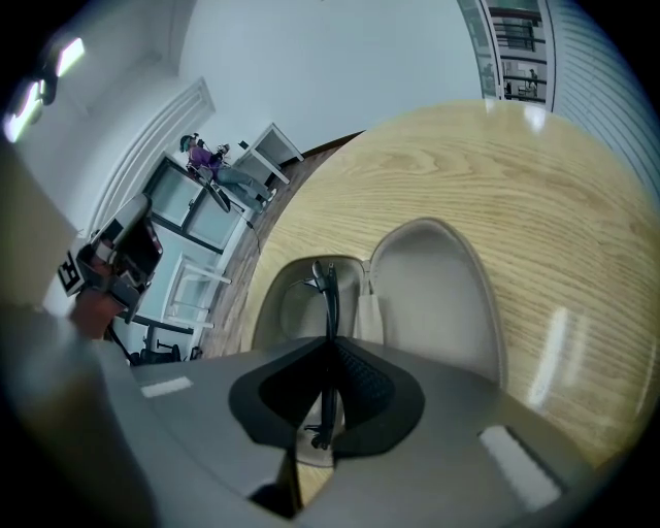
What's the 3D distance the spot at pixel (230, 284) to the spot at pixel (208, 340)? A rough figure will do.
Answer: 96 cm
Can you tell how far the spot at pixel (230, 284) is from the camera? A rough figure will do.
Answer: 193 cm
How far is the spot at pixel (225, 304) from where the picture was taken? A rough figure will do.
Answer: 183 cm
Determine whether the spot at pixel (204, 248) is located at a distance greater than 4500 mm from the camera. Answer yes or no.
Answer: no
